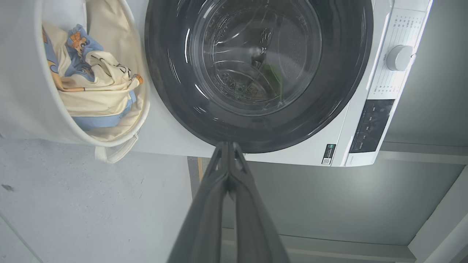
Which way should the camera turn, right or left, for the white dial at x=400, y=56 to leave the frame before whatever is at the centre of the current view does? left
Would turning the camera left reduce the error in centring the white dial at x=400, y=56? no
